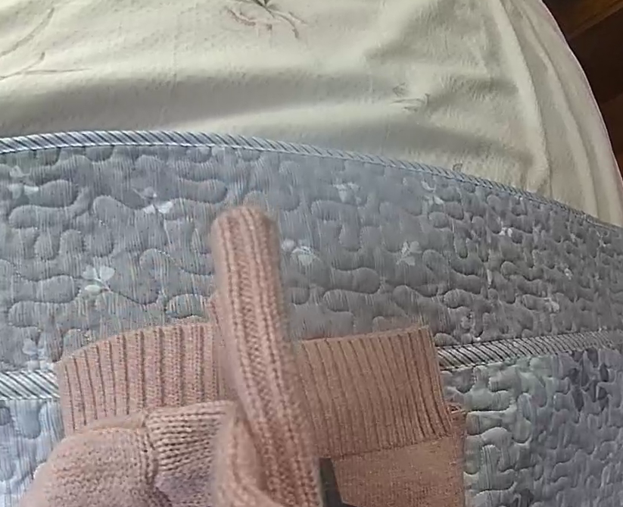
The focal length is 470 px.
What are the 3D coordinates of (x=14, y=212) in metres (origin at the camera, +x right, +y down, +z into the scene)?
(-0.180, -0.034, 0.245)

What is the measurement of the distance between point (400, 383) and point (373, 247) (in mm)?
97

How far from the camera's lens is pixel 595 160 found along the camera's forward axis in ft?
1.887

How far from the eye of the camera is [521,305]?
1.262 ft

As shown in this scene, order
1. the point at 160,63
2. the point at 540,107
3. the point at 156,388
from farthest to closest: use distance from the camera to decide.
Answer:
the point at 540,107 > the point at 160,63 > the point at 156,388

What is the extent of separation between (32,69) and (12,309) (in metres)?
0.170

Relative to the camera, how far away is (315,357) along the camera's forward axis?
0.930ft

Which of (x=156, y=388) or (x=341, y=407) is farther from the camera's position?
(x=341, y=407)

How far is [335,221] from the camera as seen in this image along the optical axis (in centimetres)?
32.6

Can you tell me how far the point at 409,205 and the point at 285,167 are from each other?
0.332 ft

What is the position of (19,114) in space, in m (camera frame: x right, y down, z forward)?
(-0.185, -0.102, 0.253)

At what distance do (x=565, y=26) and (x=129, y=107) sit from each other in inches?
74.02

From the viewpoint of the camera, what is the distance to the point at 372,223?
33.8cm

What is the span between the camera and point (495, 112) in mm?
464

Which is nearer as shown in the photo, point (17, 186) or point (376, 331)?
point (17, 186)

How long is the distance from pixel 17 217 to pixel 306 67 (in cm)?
24.3

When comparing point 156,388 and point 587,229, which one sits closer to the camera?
point 156,388

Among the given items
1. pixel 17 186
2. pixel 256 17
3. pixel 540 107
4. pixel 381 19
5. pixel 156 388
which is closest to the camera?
pixel 156 388

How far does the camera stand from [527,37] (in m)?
0.601

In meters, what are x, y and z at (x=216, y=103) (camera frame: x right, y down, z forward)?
(-0.065, -0.110, 0.318)

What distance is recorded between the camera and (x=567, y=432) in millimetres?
363

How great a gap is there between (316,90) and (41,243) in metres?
0.232

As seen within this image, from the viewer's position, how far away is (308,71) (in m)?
0.359
